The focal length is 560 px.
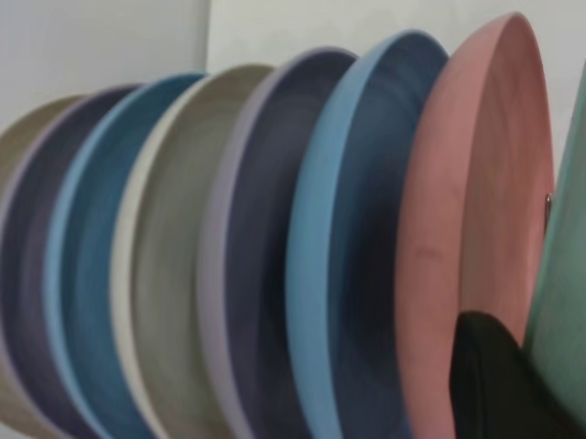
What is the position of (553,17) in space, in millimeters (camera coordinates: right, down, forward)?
(155, -128, 346)

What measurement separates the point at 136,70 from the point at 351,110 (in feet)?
1.246

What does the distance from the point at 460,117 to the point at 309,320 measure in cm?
7.3

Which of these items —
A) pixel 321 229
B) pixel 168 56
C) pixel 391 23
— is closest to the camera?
pixel 321 229

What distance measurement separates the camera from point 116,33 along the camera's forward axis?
522 mm

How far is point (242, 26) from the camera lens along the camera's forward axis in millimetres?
467

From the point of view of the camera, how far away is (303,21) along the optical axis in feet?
1.440

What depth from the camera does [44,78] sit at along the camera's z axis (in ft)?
1.796

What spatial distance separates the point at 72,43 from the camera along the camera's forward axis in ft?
1.777

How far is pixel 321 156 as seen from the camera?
0.578 ft

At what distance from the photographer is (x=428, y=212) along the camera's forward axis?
0.503 ft

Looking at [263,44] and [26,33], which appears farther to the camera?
[26,33]

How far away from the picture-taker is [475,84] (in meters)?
0.163

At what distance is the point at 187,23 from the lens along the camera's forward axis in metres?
0.492

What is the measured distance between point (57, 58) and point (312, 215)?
18.62 inches

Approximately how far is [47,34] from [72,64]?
0.049 meters

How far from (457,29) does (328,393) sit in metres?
0.295

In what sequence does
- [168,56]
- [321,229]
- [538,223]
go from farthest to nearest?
[168,56]
[538,223]
[321,229]

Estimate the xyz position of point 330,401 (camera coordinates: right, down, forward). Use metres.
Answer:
(0.009, 0.052, 0.166)

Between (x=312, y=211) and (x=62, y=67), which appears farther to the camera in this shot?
(x=62, y=67)

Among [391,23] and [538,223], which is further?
[391,23]

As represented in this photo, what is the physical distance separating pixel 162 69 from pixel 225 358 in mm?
372

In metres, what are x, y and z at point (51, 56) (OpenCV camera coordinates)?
(-0.239, -0.165, 0.547)
